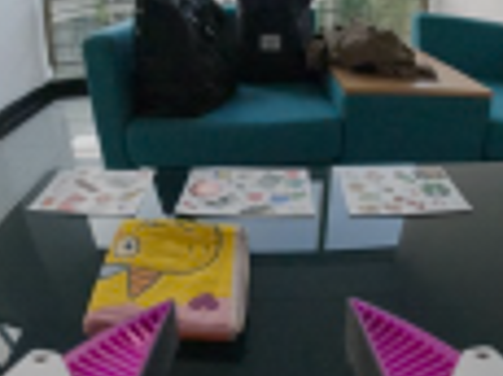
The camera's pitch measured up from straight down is 59 degrees.
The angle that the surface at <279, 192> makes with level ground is 1 degree.
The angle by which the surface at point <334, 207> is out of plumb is 90 degrees.
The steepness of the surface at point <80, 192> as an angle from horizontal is 2 degrees.
